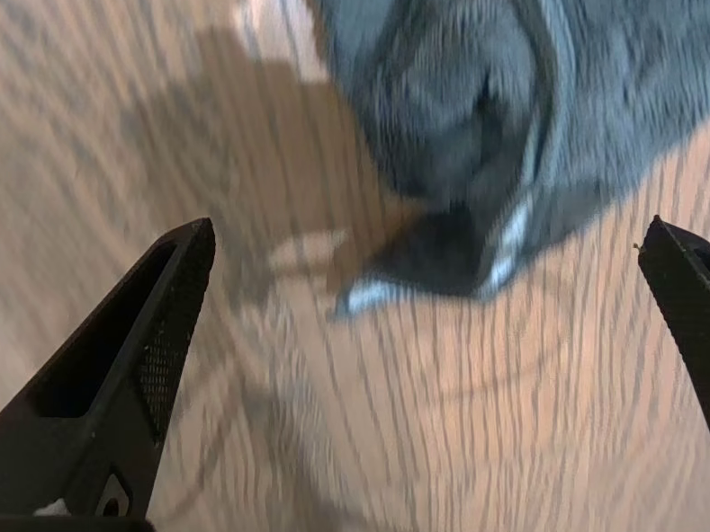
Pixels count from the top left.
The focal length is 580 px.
Estimate the distance between the camera and the spot at pixel (273,438). Round it.
Approx. 11 inches.
From this vantage point, how far off is the spot at pixel (404,365)? Round it.
Approx. 10 inches.
In terms of depth, which comes first from the camera: the spot at pixel (674,379) or the spot at pixel (220,88)?
The spot at pixel (220,88).
Compute the depth of the spot at pixel (100,190) in camera coordinates. Round it.
Approx. 8 inches.
